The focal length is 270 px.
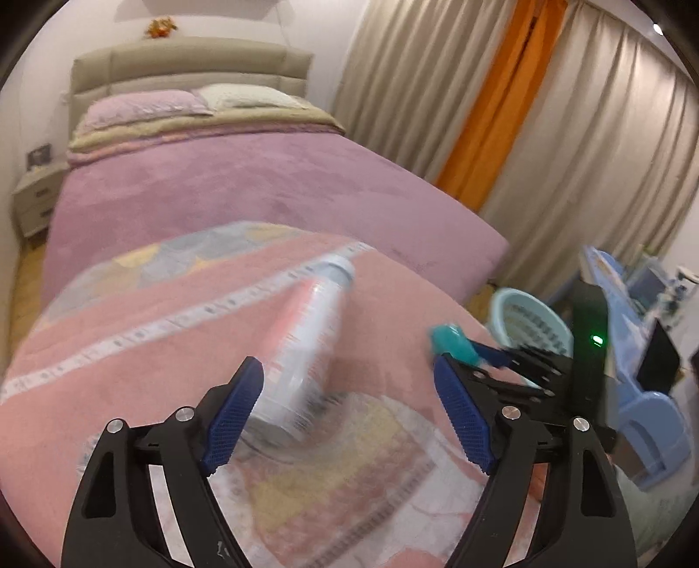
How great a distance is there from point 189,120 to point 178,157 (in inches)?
13.60

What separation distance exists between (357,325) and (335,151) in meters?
1.31

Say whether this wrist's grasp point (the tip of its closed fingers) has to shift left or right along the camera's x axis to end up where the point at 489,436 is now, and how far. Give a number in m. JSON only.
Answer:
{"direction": "right", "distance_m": 0.043}

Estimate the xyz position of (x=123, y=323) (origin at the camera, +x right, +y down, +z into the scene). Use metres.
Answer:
(-0.185, 0.027, 0.161)

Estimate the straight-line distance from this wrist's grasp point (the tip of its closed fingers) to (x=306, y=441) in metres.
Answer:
0.08

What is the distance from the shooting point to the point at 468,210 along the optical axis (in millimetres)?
1283

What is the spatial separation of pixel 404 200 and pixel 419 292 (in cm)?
83.9

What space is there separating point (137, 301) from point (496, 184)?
2.00 meters

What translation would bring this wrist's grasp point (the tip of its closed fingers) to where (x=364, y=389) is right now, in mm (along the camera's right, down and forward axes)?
(11, 44, 74)

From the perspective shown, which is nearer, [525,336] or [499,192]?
[525,336]

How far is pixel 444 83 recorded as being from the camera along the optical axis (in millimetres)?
1473

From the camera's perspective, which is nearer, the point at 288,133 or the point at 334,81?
the point at 288,133

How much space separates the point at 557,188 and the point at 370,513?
1917 millimetres

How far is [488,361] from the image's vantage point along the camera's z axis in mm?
224

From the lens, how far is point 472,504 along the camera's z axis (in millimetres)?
150

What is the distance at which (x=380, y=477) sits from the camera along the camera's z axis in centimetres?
15.7

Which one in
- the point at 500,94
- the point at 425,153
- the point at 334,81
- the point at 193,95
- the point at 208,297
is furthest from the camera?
the point at 334,81

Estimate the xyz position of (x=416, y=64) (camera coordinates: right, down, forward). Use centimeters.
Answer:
(52.0, -176.4, 150.2)

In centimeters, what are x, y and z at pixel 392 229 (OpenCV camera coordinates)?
(13.2, -19.1, 82.3)

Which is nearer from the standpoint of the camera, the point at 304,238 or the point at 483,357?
the point at 483,357

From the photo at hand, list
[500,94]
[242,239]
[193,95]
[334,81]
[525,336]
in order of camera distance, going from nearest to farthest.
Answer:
[242,239] < [525,336] < [193,95] < [500,94] < [334,81]

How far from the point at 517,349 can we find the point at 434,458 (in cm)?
12.9

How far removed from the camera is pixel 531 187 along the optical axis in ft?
4.55

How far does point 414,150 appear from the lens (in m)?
1.88

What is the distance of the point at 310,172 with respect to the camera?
97.6 centimetres

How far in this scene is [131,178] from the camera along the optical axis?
0.63m

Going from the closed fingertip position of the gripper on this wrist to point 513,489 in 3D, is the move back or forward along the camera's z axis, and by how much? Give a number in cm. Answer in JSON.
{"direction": "back", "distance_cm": 8.8}
